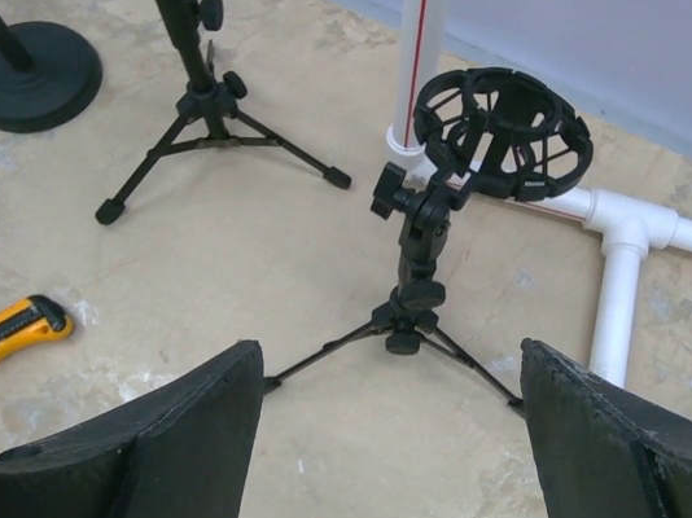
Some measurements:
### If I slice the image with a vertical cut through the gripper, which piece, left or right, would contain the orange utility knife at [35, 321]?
Left.

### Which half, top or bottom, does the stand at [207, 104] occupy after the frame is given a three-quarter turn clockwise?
Bottom.

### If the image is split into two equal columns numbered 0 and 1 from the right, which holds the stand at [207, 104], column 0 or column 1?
Column 1.

